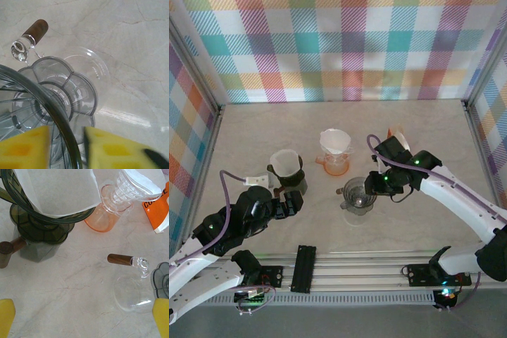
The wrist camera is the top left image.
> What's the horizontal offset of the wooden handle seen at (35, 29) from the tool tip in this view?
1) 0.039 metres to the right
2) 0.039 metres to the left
2)
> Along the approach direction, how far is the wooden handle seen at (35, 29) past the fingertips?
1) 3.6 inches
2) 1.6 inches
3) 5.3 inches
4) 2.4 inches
3)
